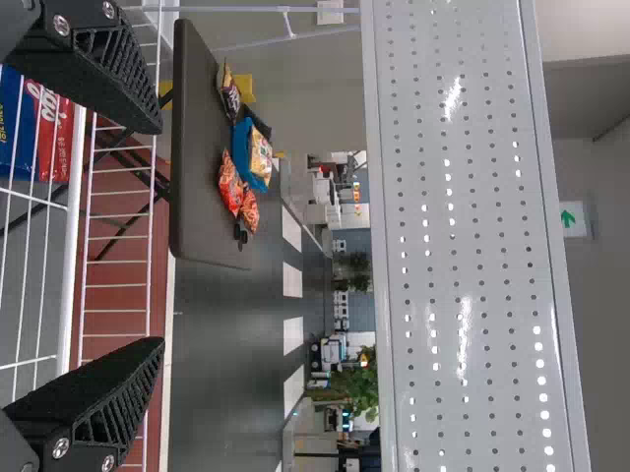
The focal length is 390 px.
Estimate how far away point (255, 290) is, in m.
4.64
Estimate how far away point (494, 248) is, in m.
0.39
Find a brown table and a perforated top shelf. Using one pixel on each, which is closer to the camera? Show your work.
Brown table: at (202, 196), depth ≈ 126.0 cm
Perforated top shelf: at (464, 236), depth ≈ 39.3 cm
Comparison: 39.3 < 126.0
Answer: perforated top shelf
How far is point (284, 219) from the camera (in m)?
6.45
